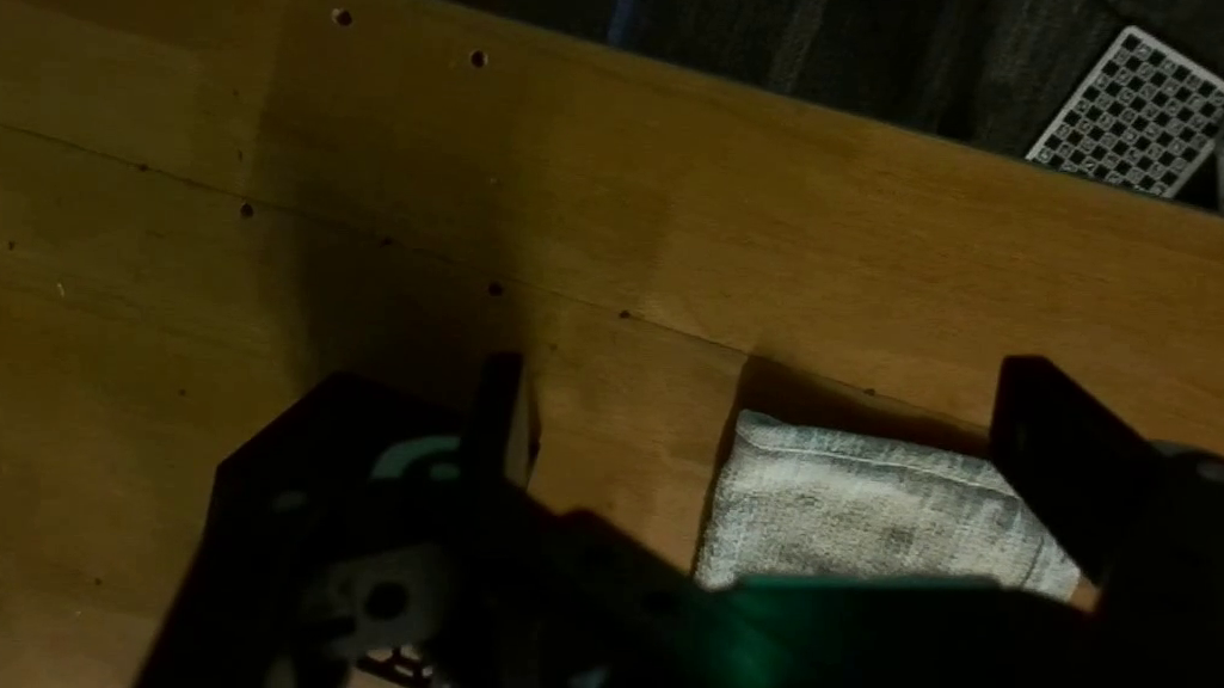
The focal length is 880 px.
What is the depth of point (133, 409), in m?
0.578
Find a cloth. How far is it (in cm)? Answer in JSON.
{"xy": [836, 504], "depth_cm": 49.5}
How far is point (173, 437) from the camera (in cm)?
57.8
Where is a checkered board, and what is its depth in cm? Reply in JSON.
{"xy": [1144, 118], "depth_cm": 118.6}
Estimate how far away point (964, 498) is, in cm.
47.9
